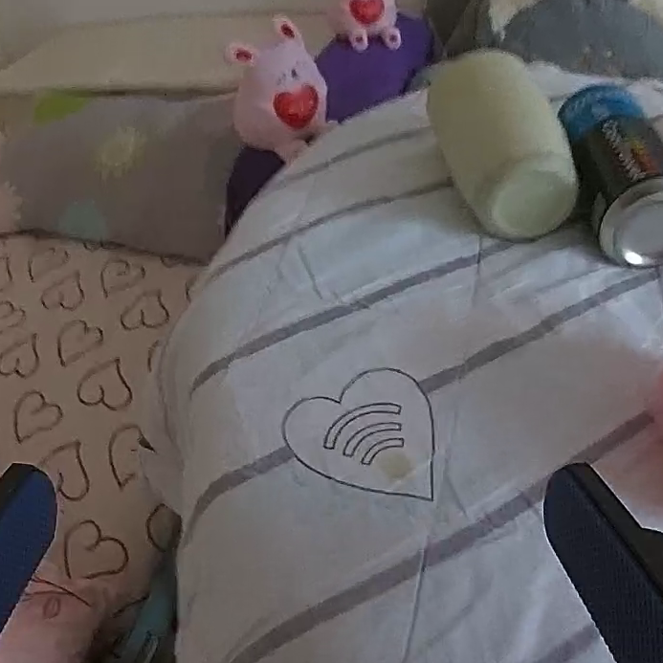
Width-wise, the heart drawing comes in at 6.5 centimetres.
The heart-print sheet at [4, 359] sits 89.9 centimetres from the camera.
